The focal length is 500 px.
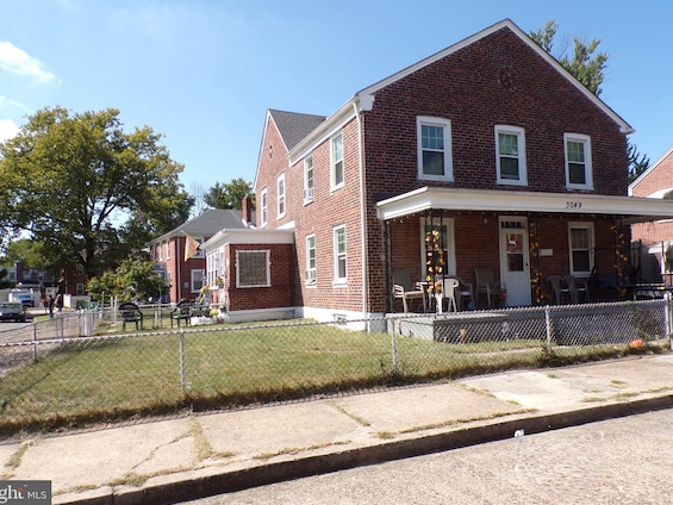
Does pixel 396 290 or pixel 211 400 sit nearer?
pixel 211 400

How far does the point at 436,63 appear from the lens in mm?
14066

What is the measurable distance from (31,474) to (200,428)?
1.63 metres

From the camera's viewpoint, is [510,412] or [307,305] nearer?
[510,412]

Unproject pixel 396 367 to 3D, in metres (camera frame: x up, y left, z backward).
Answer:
(-1.70, -0.88, -7.40)

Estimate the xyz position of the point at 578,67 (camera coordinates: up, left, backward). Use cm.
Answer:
(1399, -1828, -3740)

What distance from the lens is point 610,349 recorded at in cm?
914

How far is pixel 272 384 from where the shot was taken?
6.83 metres

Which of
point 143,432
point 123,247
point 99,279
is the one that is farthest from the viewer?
point 123,247

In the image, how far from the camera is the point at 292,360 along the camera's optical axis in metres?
8.53

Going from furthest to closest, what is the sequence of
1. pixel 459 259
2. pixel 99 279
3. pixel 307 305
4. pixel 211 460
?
pixel 99 279 → pixel 307 305 → pixel 459 259 → pixel 211 460

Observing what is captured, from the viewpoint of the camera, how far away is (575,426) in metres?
5.72

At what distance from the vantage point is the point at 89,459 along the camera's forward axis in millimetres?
4818

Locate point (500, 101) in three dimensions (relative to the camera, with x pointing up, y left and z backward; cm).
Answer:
(448, -489, -1479)

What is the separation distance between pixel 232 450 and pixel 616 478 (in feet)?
11.3

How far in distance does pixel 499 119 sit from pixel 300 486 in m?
13.0

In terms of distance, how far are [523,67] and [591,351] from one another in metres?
9.84

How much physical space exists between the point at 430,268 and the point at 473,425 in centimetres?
661

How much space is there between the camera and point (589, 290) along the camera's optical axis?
15.3 m

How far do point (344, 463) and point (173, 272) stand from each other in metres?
38.5

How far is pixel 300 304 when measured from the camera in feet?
58.7

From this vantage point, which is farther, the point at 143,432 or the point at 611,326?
the point at 611,326

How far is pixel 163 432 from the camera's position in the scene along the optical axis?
18.0ft
